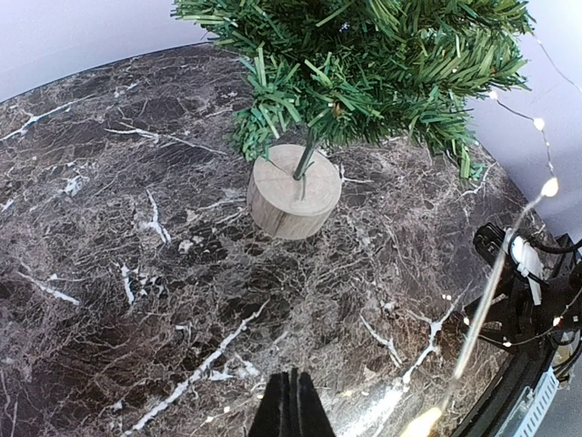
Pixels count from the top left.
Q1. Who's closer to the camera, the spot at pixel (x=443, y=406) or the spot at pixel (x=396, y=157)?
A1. the spot at pixel (x=443, y=406)

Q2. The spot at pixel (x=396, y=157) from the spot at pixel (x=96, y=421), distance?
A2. about 0.498 m

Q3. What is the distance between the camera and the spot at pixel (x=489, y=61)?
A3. about 0.118 m

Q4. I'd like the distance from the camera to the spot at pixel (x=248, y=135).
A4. about 0.128 m

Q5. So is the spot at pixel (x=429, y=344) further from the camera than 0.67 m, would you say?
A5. no

